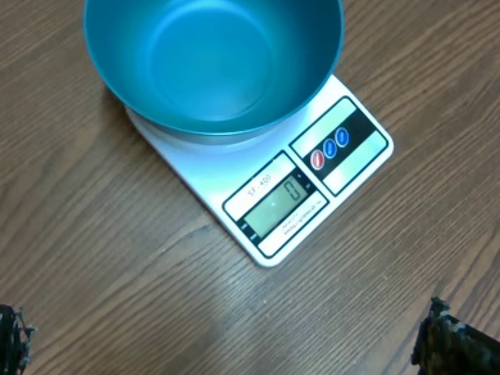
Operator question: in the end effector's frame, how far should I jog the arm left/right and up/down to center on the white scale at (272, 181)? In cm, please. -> Right by 3.7 centimeters, then down by 6.9 centimeters.
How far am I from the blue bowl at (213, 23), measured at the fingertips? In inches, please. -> Approximately 11.3 inches.
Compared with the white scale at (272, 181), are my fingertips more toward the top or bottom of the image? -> Bottom.
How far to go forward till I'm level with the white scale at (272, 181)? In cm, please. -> Approximately 22.1 centimeters.
